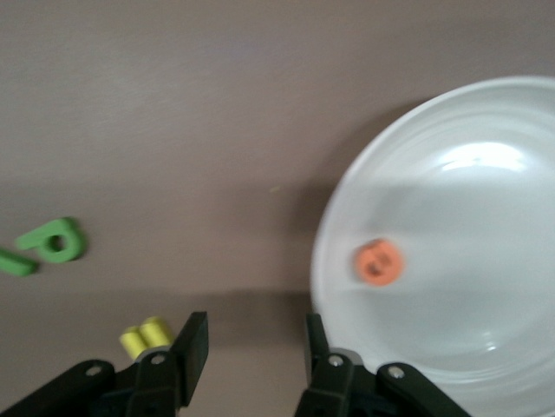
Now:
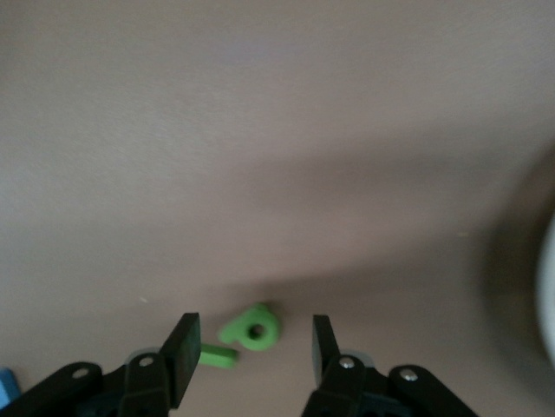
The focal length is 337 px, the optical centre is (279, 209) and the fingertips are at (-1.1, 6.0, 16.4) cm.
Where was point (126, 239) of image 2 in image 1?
out of view
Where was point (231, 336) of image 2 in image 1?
[29, 244]
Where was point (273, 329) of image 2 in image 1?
[75, 246]
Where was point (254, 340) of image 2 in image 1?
[53, 253]
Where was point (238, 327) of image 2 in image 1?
[39, 236]
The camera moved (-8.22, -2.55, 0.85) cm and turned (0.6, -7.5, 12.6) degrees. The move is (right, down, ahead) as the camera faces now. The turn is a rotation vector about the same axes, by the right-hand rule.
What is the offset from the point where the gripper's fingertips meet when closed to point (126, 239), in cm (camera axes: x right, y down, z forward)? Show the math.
Same point in image 1: out of view, so can't triangulate
Estimated depth ≈ 20.1 cm
Right of the camera = (x − centre x) × depth / focal length = (126 − 279) × 20.1 / 337 = -9.1 cm
Down from the camera = (y − centre y) × depth / focal length = (239 − 209) × 20.1 / 337 = 1.8 cm
Offset = (right, down, depth) − fingertips = (-9.1, 1.8, 20.1) − (-1.1, 6.0, 16.4) = (-8.0, -4.2, 3.7) cm
Between the fingers? no
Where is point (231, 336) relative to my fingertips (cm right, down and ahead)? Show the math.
Same point in image 1: (29, 244)
Lens distortion: small
With the camera's turn undone = (29, 244) rotated by (-0.6, 7.5, -12.6) degrees = (104, 290)
Parallax in x = 104 − 231 = -127 px
Pixels from centre = 104 − 279 = -175 px
Depth = (focal length × move right − pixels from centre × move ahead) / parallax = (337 × (-8.22) − (-175) × 0.85) / (-127) = (-2770.14 − (-148.75)) / (-127) = -2621.39 / (-127) = 20.6 cm
Right of the camera = (x − centre x) × depth / focal length = (231 − 279) × 20.6 / 337 = -2.9 cm
Down from the camera = (y − centre y) × depth / focal length = (336 − 209) × 20.6 / 337 = 7.8 cm
Offset = (right, down, depth) − fingertips = (-2.9, 7.8, 20.6) − (-1.1, 6.0, 16.4) = (-1.8, 1.8, 4.2) cm
Between the fingers? no
